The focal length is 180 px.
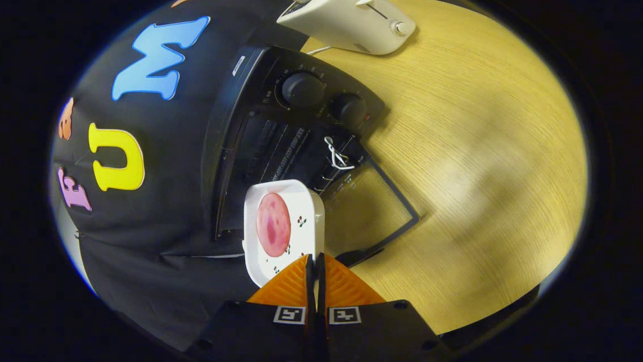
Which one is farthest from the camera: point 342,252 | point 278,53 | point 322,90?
point 342,252

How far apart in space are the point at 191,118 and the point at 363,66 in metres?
0.516

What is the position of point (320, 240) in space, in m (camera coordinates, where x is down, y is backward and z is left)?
(0.057, -0.144, 0.001)

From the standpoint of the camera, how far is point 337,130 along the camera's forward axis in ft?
0.680

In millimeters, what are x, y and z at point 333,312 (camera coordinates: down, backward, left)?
(69, -61, -5)

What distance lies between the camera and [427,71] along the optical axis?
184 mm

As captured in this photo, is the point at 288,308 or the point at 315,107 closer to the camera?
the point at 288,308

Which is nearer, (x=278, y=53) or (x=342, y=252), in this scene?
(x=278, y=53)

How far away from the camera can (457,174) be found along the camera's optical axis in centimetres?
16.7

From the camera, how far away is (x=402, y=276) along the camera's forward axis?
0.202 meters

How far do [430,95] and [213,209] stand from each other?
1.124 feet

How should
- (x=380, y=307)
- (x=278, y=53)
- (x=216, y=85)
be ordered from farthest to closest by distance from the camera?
(x=216, y=85), (x=278, y=53), (x=380, y=307)

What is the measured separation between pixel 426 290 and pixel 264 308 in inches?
8.69

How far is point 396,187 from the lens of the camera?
0.214 metres

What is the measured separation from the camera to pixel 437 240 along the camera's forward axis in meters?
0.176

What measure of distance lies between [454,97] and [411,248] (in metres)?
0.238

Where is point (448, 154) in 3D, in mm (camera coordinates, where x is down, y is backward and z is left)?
(-37, -177, -153)

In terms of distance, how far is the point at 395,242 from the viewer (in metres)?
0.224

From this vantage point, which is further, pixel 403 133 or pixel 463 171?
pixel 403 133

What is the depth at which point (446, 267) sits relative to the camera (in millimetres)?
155

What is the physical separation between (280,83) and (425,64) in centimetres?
23.0

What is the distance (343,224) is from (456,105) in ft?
0.885

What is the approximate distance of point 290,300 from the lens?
7.7 cm
